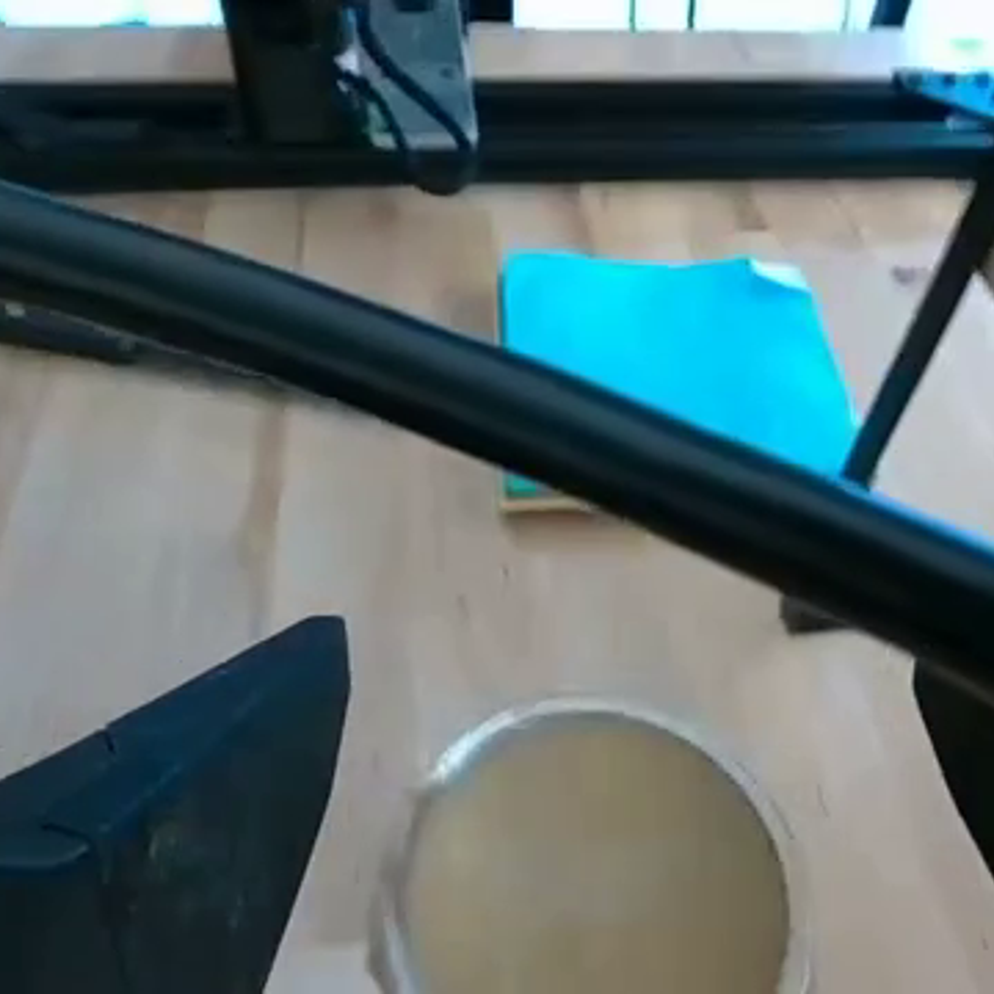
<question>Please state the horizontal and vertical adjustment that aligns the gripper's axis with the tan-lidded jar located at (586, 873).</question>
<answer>The alignment correction needed for the tan-lidded jar located at (586, 873) in gripper coordinates is 0.2 inches left and 1.7 inches down.</answer>
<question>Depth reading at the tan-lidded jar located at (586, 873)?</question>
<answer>The tan-lidded jar located at (586, 873) sits about 5.2 inches away.</answer>
